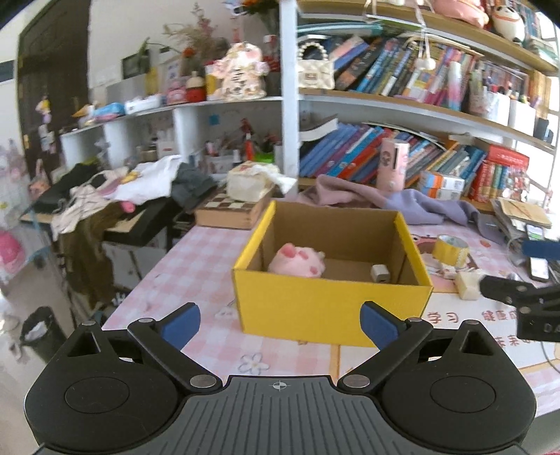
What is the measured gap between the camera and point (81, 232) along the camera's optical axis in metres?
0.598

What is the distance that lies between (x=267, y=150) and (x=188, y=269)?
0.559 metres

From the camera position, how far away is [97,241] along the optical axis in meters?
0.603

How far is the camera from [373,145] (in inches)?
28.40

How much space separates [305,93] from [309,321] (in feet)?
1.980

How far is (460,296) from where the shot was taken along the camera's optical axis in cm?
39.5

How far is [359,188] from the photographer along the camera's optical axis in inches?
25.79

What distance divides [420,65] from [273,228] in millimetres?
585

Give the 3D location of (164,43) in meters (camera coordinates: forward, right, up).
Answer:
(0.816, -0.513, 0.870)

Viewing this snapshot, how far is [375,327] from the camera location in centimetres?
11.5

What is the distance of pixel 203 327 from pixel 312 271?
0.186 m

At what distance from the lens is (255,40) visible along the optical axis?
0.699 meters

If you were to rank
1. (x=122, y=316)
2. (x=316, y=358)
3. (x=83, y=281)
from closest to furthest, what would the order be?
(x=316, y=358) → (x=122, y=316) → (x=83, y=281)

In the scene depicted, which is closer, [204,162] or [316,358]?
[316,358]

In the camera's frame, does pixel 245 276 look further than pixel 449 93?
No

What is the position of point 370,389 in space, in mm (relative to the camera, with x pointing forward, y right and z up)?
(56, 22, -37)

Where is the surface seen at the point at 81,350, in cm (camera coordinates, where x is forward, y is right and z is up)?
(6.7, -7.1, -3.9)

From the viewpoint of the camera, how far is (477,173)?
674 mm

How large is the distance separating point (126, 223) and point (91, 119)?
636 mm

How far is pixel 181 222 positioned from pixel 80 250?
0.348 meters

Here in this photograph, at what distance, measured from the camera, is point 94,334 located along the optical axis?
0.072 m

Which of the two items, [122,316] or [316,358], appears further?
[122,316]

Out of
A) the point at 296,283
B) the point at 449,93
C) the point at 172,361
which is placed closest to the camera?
the point at 172,361
